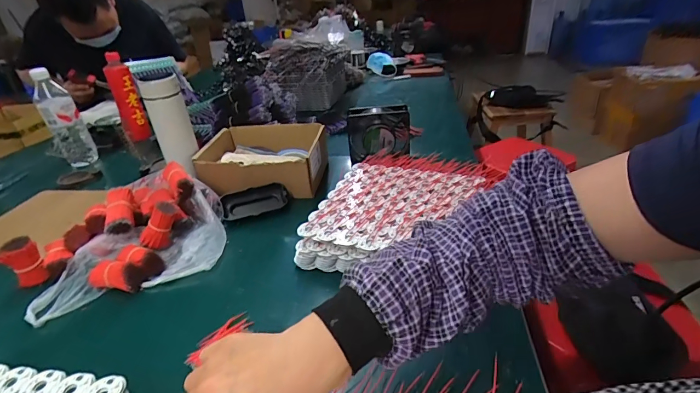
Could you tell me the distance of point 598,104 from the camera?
7.709 feet

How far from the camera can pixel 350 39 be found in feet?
5.852

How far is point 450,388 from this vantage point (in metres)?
0.363

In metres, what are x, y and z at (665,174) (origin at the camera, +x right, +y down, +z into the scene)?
(0.210, -0.015, 0.258)

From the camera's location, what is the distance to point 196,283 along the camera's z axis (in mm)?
536

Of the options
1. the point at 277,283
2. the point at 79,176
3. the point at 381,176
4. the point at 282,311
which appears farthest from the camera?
the point at 79,176

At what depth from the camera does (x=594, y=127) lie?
2.428 metres

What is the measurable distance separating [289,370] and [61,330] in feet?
1.216

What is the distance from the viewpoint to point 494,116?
1.619 m

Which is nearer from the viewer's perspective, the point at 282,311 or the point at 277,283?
the point at 282,311

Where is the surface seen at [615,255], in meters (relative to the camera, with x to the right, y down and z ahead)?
(0.204, 0.045, 0.298)

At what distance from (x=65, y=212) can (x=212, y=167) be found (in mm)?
294

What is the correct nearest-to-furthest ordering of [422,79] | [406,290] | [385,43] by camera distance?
[406,290]
[422,79]
[385,43]

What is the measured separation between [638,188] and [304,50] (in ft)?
3.252

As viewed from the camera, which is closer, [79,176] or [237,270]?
[237,270]

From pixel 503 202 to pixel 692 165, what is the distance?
121mm

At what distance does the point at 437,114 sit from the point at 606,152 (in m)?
1.751

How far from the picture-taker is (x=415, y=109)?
1258mm

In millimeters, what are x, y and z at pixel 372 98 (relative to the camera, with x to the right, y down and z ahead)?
(75, -334, 1310)

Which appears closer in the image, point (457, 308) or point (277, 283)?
point (457, 308)

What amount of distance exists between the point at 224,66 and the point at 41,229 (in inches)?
54.97

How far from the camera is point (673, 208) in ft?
0.832

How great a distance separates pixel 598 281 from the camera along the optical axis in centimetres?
32.5
